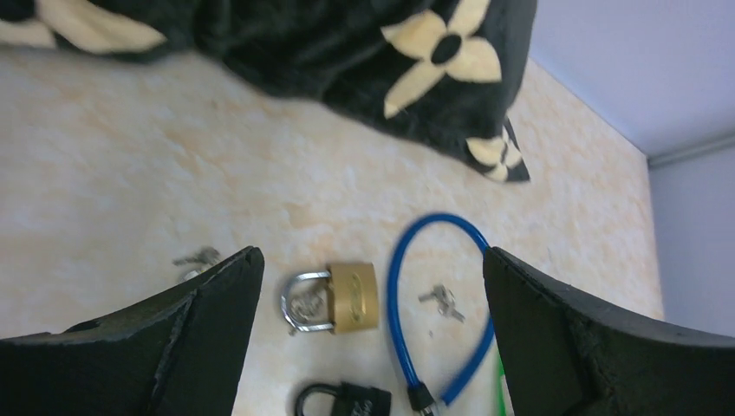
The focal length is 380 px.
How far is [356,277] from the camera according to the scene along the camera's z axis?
37.6 centimetres

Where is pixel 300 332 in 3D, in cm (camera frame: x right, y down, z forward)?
(-6.9, 11.6, 35.0)

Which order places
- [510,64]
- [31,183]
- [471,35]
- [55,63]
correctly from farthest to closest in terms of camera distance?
1. [510,64]
2. [471,35]
3. [55,63]
4. [31,183]

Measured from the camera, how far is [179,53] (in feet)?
1.15

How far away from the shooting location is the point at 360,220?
1.359 ft

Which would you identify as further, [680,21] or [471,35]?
[680,21]

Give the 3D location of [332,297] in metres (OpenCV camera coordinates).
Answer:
(-0.039, 0.086, 0.358)

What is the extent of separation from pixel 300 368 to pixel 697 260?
88.1 centimetres

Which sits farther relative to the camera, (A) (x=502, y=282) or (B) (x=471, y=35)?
(B) (x=471, y=35)

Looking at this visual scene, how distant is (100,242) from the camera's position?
0.933 feet

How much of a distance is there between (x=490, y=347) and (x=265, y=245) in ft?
0.99

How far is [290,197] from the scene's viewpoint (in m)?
0.38

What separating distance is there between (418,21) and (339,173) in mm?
171

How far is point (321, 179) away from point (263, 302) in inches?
5.42

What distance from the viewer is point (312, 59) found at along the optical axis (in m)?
0.34

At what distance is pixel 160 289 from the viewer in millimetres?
298

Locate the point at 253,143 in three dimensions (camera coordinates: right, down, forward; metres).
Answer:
(-0.118, -0.064, 0.369)

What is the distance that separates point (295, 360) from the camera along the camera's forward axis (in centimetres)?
34.1

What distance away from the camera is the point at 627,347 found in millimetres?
64

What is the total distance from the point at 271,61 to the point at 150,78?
0.353 ft

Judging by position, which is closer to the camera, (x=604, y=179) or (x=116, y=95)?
(x=116, y=95)

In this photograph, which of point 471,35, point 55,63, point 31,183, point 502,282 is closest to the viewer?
point 502,282

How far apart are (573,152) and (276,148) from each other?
0.58m
